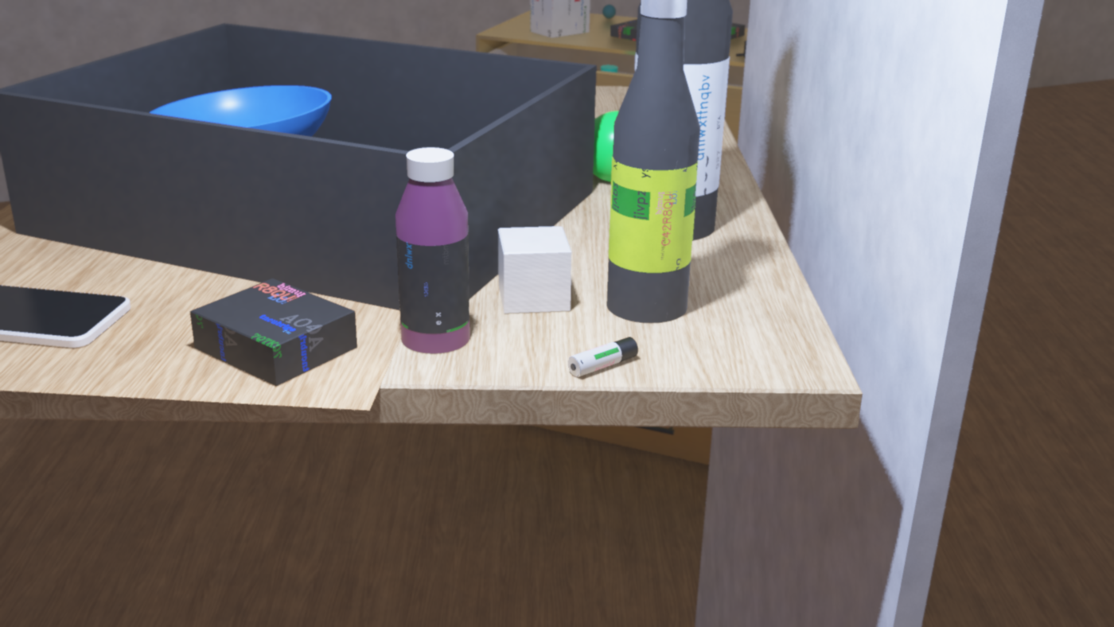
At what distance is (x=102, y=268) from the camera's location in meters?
0.90

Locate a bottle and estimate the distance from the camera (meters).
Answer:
(433, 256), 0.750 meters

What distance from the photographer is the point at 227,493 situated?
221.3 cm

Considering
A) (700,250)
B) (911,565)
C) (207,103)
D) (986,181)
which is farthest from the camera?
(207,103)

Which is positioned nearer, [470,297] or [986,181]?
[986,181]

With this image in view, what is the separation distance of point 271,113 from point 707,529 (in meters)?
0.96

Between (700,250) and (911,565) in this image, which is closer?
(911,565)

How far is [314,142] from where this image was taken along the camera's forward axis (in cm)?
81.1

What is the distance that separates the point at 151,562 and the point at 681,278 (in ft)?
4.95

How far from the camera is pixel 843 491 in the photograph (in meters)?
0.95

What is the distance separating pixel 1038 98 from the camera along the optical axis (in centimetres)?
502.3

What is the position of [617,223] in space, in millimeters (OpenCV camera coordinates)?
(42, -64, 812)

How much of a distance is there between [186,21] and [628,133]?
3.20 metres

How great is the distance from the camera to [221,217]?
87.0cm

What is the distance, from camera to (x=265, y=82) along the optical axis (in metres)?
1.16

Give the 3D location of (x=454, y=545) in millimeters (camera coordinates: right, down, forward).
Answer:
(-184, 418, 2080)

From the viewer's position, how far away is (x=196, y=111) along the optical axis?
1029mm

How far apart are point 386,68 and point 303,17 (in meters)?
2.85
